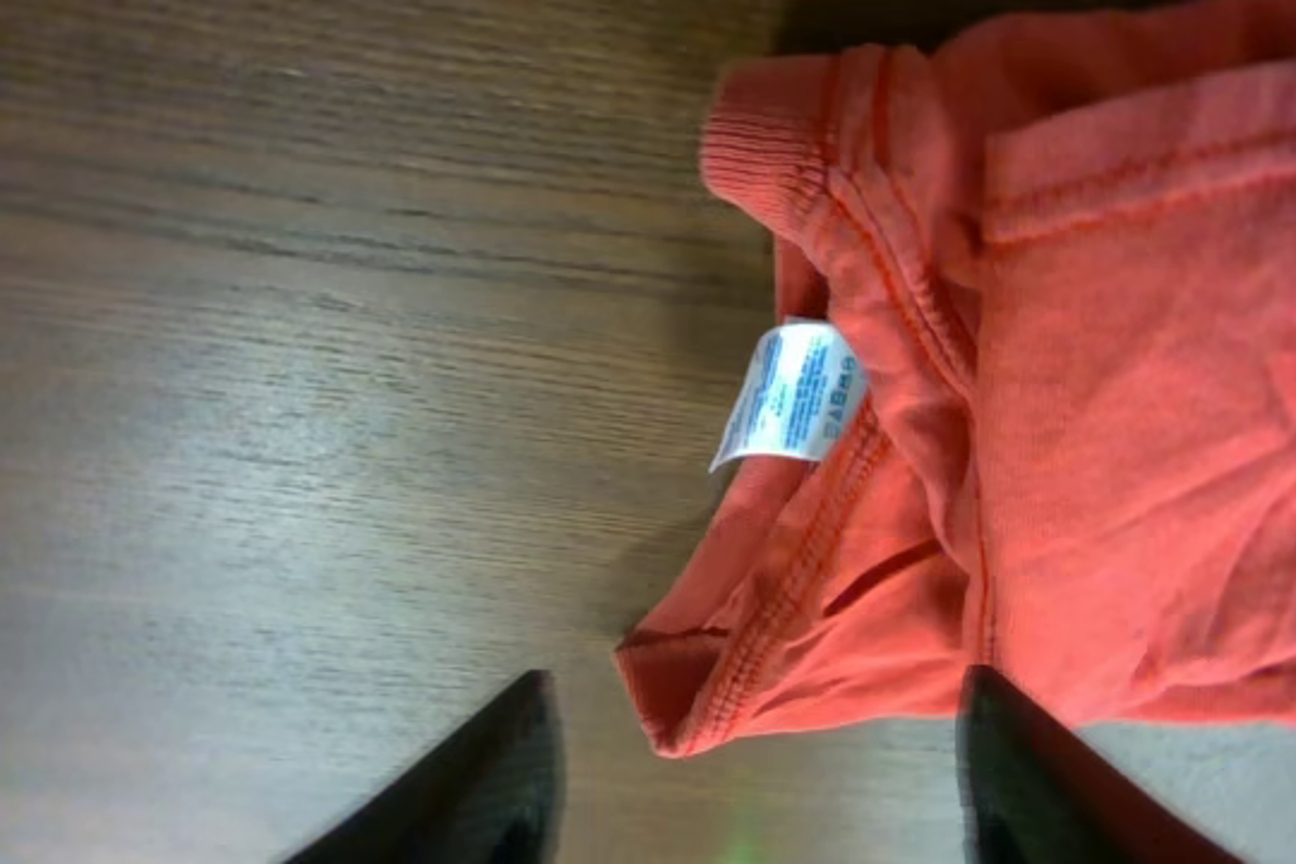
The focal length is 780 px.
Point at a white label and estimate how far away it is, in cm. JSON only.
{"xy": [802, 387], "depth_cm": 15.4}
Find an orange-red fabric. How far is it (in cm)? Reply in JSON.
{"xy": [1150, 229], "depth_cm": 10.5}
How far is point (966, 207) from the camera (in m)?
0.112
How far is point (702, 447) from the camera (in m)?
0.175
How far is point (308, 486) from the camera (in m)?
0.182
